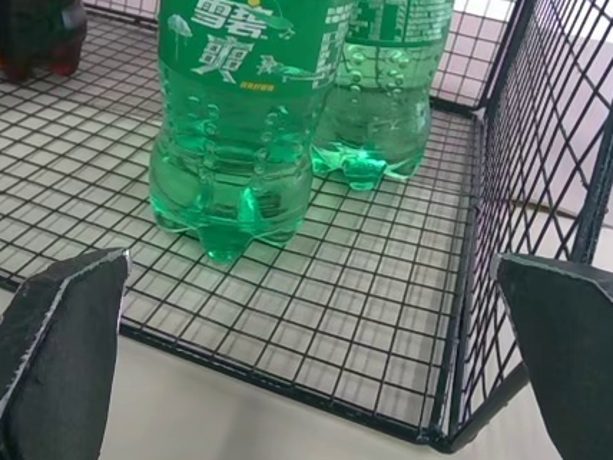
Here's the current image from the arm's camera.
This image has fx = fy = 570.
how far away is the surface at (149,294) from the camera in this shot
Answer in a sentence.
The surface at (149,294) appears at a camera distance of 192 mm.
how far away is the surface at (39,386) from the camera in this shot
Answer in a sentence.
The surface at (39,386) appears at a camera distance of 63 mm.
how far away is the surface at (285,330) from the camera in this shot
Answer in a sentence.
The surface at (285,330) appears at a camera distance of 192 mm.
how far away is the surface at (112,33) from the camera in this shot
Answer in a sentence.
The surface at (112,33) appears at a camera distance of 370 mm.
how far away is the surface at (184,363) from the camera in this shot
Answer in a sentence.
The surface at (184,363) appears at a camera distance of 172 mm.
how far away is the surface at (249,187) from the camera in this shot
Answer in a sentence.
The surface at (249,187) appears at a camera distance of 193 mm.
